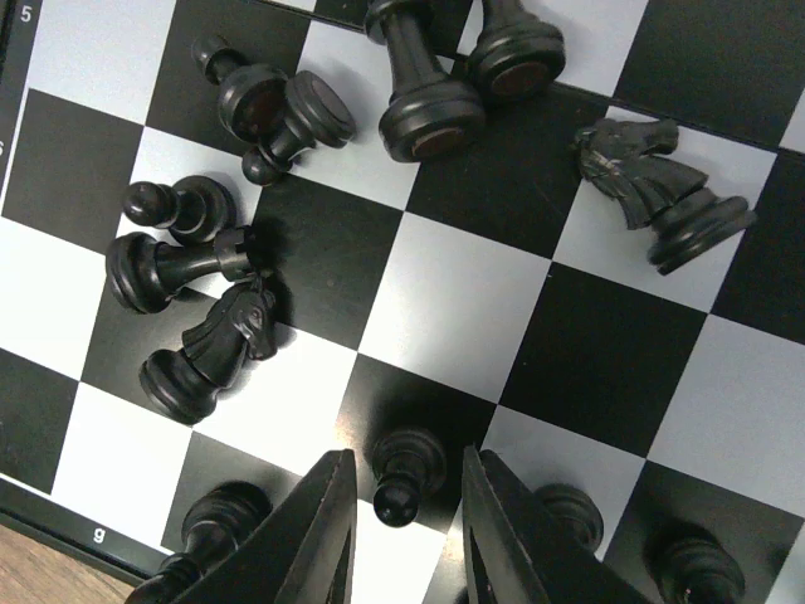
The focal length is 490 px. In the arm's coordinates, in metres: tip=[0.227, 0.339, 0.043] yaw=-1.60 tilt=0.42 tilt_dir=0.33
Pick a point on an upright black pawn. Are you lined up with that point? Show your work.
Upright black pawn: pixel (399, 505)
Where the gripper would land: (408, 479)
Offset right in the image ≈ 0.000 m
Offset up in the image ≈ -0.001 m
Image right, in the arm's axes = (cos(yaw), sin(yaw)) = (cos(-1.60), sin(-1.60)) = (-0.029, -1.000)
Image up, in the arm's axes = (-sin(yaw), cos(yaw)) = (1.000, -0.029)
Move = offset right × image right + offset up × image up = 0.000 × (-0.029, -1.000) + (-0.001) × (1.000, -0.029) = (-0.001, 0.000) m
Goal = tip + move = (0.227, 0.339) + (-0.001, 0.000) = (0.226, 0.339) m
Length of the move = √((-0.001)² + 0.000²) = 0.001 m
Lined up (within 0.02 m)? 0.001 < 0.02, so yes
